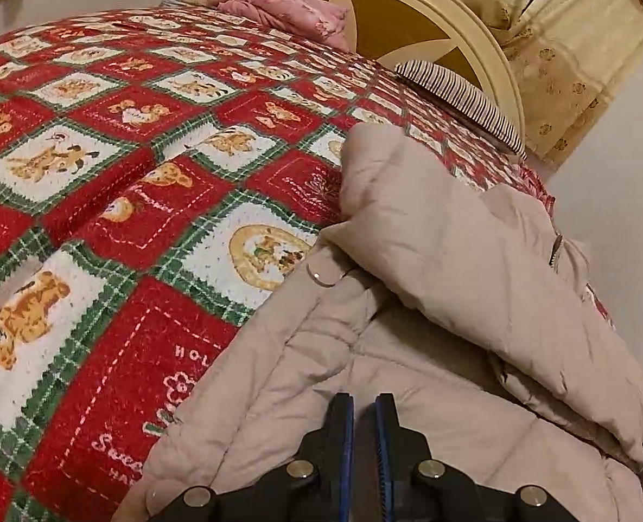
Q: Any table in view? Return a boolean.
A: false
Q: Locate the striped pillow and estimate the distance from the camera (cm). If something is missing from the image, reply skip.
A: (459,98), 106.1cm
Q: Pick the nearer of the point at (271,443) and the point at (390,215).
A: point at (271,443)
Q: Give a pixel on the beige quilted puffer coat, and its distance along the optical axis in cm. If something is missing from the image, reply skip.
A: (438,290), 13.2cm
